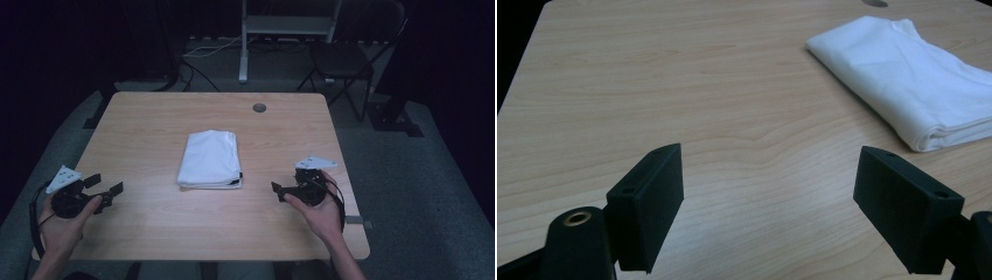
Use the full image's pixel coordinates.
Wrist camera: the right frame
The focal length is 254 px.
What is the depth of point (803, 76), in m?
0.286
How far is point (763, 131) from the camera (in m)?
0.222
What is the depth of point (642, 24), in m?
0.350
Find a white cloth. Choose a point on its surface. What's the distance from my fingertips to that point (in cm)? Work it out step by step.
Where the fingertips would meet: pixel (767, 154), depth: about 11.2 cm
White cloth: pixel (918, 82), depth: about 24.4 cm
Forward = object depth - fingertip depth = 24.4 - 11.2 = 13.2 cm
Right of the fingertips: about 16.0 cm
Down from the fingertips: about -6.3 cm
Distance = sqrt(forward^2 + right^2 + down^2) = sqrt(13.2^2 + 16.0^2 + (-6.3)^2) = 21.7 cm
